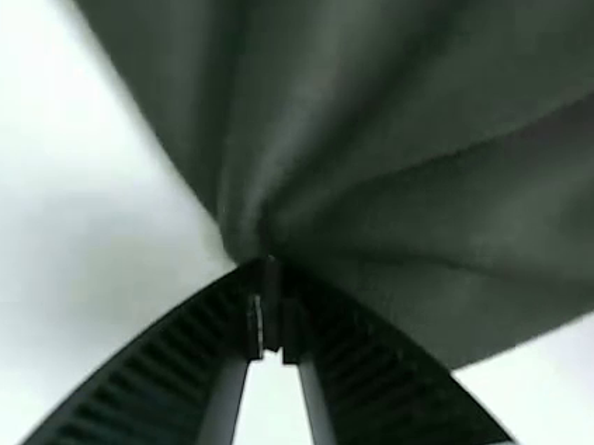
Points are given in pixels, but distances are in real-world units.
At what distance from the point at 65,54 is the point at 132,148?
0.020 metres

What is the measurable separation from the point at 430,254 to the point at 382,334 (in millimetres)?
28

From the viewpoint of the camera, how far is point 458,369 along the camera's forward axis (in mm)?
145

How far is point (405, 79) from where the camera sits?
11.6 centimetres

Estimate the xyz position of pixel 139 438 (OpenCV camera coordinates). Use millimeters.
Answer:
(-21, 28, 86)

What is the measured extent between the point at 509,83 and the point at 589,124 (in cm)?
1.8

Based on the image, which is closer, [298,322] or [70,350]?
[298,322]

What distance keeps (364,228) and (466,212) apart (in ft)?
0.067

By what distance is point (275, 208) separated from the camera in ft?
0.408

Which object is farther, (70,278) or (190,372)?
(70,278)

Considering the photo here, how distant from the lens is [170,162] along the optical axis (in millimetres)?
121

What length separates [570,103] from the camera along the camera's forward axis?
11.7 cm

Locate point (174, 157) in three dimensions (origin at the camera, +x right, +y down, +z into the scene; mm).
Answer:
(-23, -12, 121)

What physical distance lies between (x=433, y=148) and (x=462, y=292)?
33mm

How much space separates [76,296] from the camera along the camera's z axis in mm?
137

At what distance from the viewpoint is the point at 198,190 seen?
124 mm

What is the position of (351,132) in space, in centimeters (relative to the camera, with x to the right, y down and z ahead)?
(1.0, -1.7, 11.9)

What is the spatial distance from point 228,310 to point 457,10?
0.068 m

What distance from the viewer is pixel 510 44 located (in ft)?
0.371

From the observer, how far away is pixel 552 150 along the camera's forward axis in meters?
0.121
